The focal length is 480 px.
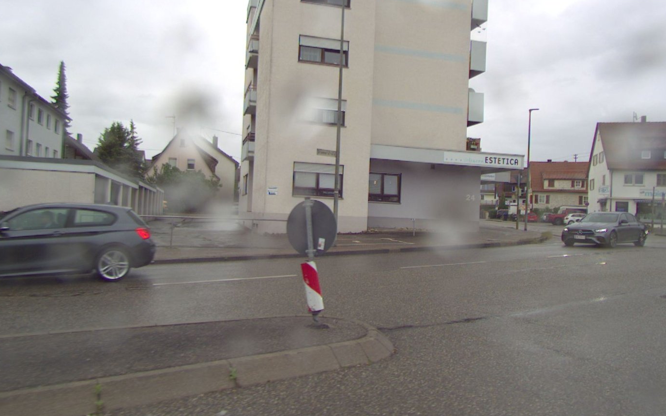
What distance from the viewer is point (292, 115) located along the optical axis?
2218 cm

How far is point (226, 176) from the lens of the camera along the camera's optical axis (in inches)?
2682

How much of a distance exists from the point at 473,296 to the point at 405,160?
59.6 feet

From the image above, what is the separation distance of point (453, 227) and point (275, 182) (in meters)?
9.86

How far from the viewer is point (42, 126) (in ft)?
124

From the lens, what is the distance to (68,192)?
13582mm

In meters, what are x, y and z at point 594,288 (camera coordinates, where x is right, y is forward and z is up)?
(4.74, 8.95, -1.41)

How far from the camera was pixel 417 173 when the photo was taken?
2584 cm

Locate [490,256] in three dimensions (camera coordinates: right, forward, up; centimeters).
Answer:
(443, 1379, -131)

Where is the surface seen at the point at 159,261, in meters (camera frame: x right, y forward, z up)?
(-3.40, 9.18, -1.02)

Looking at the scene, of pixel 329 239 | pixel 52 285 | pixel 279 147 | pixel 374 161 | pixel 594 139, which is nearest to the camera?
pixel 329 239

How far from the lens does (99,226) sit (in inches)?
336

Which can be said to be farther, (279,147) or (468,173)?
(468,173)

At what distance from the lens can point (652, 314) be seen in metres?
6.91

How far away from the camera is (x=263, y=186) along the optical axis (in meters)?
21.8

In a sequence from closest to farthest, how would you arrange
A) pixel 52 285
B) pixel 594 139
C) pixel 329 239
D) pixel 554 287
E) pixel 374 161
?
1. pixel 329 239
2. pixel 52 285
3. pixel 554 287
4. pixel 374 161
5. pixel 594 139

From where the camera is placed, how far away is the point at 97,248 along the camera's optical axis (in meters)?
8.48

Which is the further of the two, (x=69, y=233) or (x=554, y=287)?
(x=554, y=287)

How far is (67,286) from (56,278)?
1.30 feet

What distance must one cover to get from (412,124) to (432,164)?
239 cm

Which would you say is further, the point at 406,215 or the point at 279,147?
the point at 406,215

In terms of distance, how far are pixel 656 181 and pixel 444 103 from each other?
145 feet

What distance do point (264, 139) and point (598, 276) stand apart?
49.2ft
